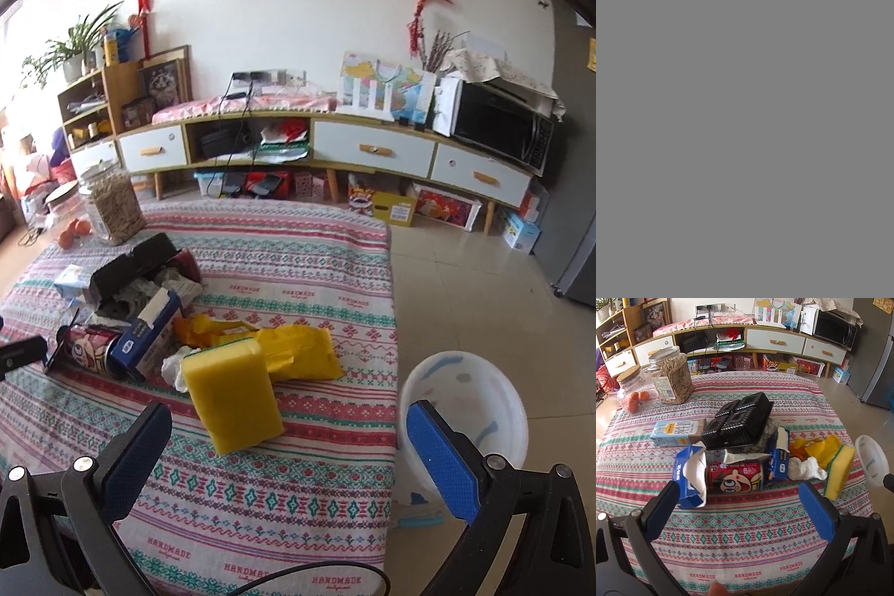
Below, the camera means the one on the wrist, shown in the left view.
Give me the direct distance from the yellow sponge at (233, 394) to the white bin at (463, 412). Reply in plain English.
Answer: The segment joining the yellow sponge at (233, 394) and the white bin at (463, 412) has a length of 32.9 cm.
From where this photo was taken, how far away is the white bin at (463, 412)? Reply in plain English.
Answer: The white bin at (463, 412) appears at a camera distance of 32.7 cm.
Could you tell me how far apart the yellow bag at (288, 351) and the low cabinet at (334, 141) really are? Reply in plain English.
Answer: The direct distance between the yellow bag at (288, 351) and the low cabinet at (334, 141) works out to 95.6 cm.
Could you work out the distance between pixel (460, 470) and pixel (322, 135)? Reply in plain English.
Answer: The distance of pixel (460, 470) from pixel (322, 135) is about 110.6 cm.
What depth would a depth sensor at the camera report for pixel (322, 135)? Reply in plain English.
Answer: Pixel (322, 135) has a depth from the camera of 94.1 cm.
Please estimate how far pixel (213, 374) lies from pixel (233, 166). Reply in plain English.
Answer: The 3D distance between pixel (213, 374) and pixel (233, 166) comes to 115.8 cm.
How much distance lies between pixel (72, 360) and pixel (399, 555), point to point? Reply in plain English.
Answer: The actual distance between pixel (72, 360) and pixel (399, 555) is close to 58.9 cm.
